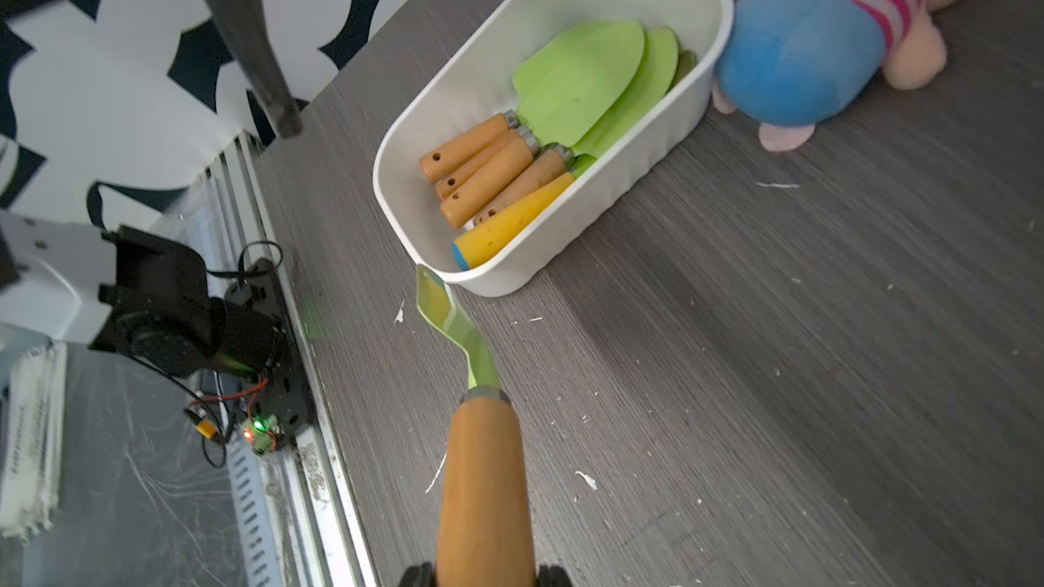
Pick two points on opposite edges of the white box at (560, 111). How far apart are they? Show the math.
Physical span ≈ 16.6 cm
Edges: (475, 31), (634, 181)
Apparent span = sqrt((634 - 475)^2 + (181 - 31)^2) = 219 px
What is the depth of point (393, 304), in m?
0.380
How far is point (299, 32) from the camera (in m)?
0.508
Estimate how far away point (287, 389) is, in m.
0.400
